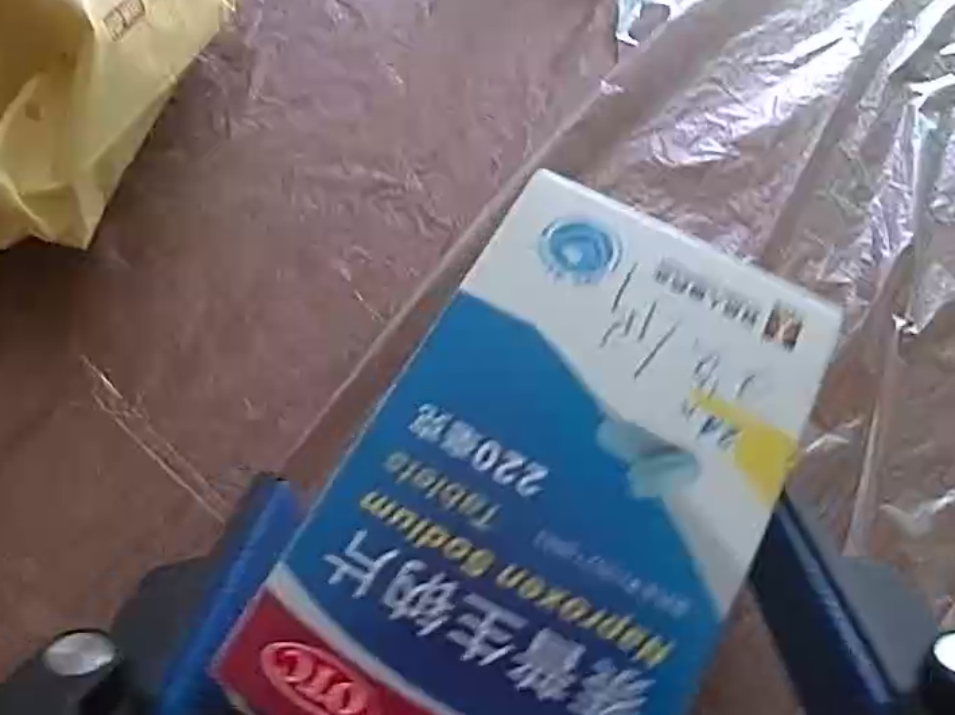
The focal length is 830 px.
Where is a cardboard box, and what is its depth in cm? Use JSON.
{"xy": [493, 614], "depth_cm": 7.4}
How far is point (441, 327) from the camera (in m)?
0.088
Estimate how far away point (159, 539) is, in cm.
11.8
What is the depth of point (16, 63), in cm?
10.8
